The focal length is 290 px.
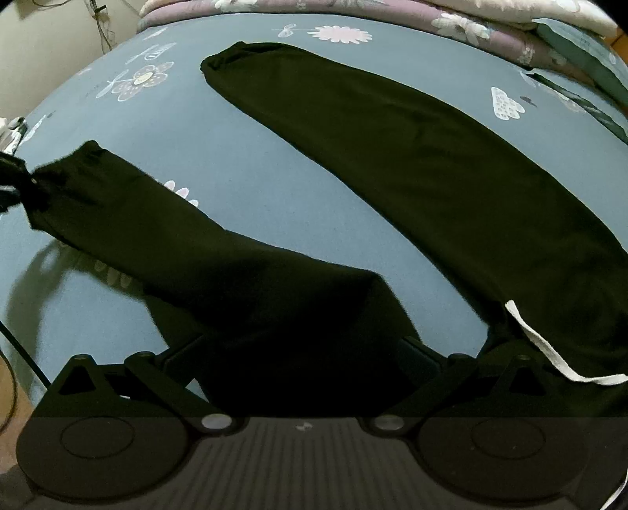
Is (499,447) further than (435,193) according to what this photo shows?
No

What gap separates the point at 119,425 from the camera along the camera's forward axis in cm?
4.7

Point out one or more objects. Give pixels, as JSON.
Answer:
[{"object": "white drawstring", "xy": [541, 345]}]

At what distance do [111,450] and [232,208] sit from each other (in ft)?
0.821

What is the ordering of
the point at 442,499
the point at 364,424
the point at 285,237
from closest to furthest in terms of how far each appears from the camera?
the point at 442,499 < the point at 364,424 < the point at 285,237

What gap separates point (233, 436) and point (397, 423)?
0.036m

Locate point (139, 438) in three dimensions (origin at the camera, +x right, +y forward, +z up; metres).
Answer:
(-0.037, 0.045, -0.035)

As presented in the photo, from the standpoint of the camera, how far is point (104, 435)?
42 millimetres

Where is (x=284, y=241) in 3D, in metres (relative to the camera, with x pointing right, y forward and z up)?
(-0.026, 0.247, 0.024)

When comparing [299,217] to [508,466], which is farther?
[299,217]

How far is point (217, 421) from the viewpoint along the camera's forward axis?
56 millimetres

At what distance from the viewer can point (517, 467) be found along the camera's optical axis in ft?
0.112

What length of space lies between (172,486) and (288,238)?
0.733 ft

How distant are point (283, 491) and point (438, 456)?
3.0 centimetres

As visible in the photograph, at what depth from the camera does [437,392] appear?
0.231 feet

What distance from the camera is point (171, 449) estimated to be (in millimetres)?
44

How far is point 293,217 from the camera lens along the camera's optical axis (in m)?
0.258

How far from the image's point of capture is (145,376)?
0.246 ft
